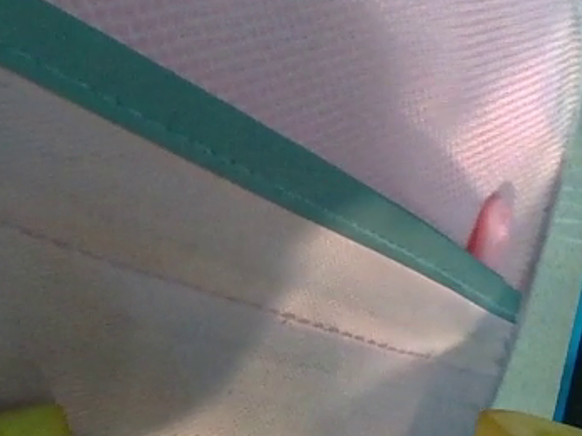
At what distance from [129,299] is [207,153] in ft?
0.080

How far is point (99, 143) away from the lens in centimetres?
8.5

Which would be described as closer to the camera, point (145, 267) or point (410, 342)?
point (145, 267)

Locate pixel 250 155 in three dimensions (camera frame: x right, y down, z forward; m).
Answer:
(-0.006, -0.010, 0.100)

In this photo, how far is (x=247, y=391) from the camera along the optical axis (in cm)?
11.3

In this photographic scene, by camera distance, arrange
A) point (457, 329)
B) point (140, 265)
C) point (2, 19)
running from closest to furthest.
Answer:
point (2, 19)
point (140, 265)
point (457, 329)

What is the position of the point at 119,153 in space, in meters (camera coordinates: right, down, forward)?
(-0.023, -0.009, 0.087)

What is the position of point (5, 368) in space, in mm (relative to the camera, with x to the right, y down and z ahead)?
(-39, 20, 87)

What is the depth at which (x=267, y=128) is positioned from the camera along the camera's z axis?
0.102 metres

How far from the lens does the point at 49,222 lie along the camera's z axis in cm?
8.5

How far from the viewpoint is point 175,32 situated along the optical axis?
0.092 metres

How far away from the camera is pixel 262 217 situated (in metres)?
0.104

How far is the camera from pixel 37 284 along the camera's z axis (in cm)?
8.7

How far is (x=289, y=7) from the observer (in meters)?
0.104

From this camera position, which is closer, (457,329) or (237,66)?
(237,66)

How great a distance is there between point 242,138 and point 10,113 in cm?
3.4

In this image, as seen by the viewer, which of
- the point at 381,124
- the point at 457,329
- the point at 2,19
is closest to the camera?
the point at 2,19

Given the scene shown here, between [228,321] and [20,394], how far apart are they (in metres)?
0.034

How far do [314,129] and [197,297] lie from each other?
3.5 centimetres

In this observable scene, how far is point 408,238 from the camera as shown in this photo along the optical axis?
129 mm

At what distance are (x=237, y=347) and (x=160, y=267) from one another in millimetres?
22
